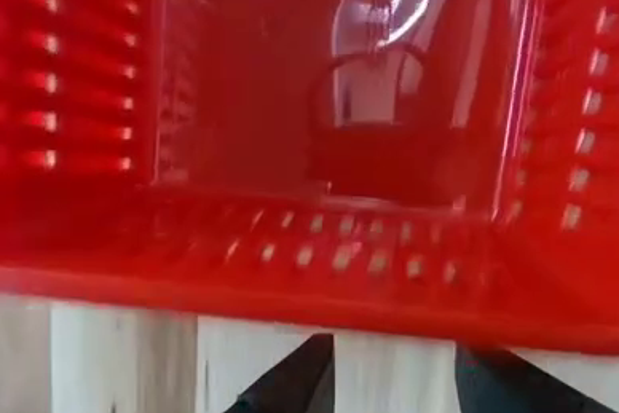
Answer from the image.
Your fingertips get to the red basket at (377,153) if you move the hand 0.4 cm to the left, 3.7 cm up and 4.7 cm forward.
